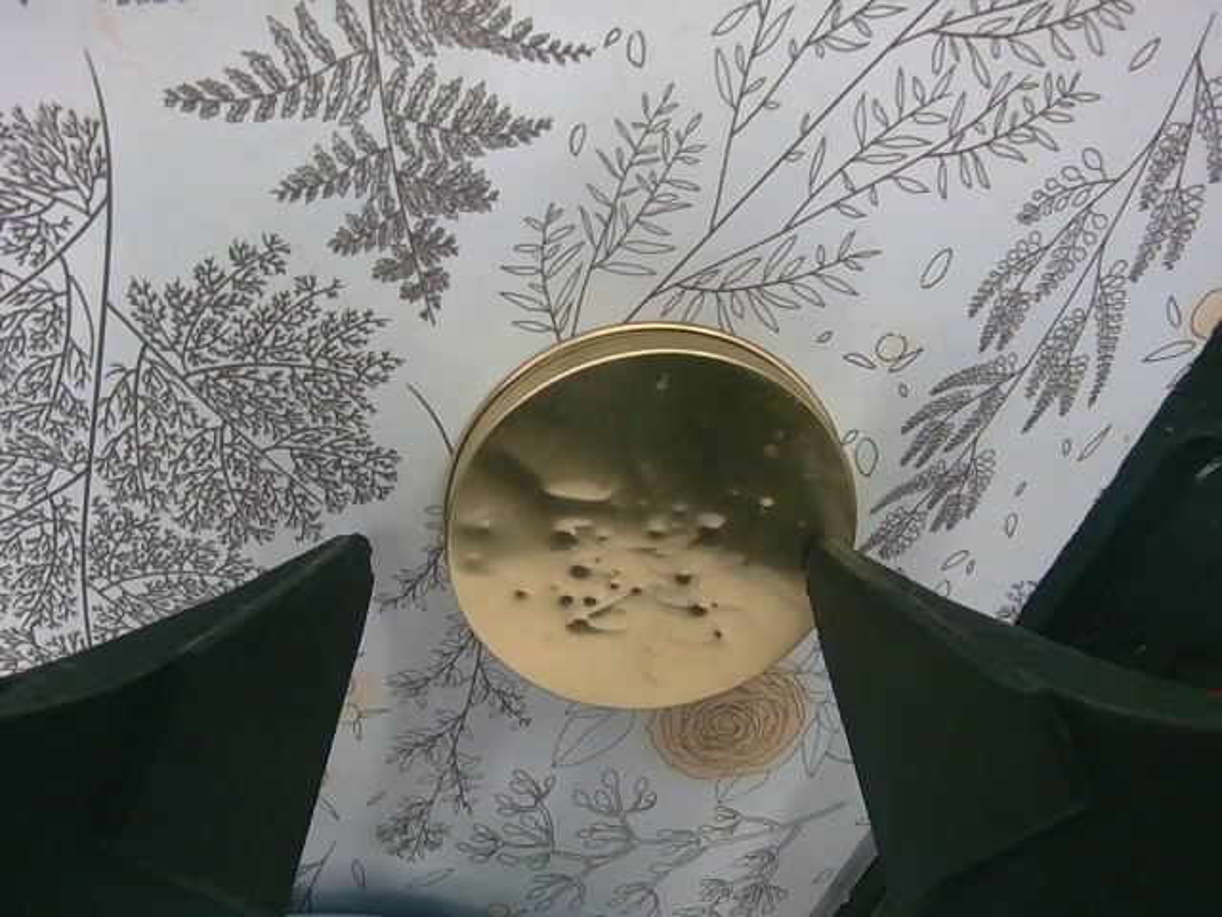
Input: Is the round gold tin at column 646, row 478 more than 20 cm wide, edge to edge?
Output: No
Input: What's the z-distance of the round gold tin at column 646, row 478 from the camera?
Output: The z-distance from the camera to the round gold tin at column 646, row 478 is 14.1 cm.
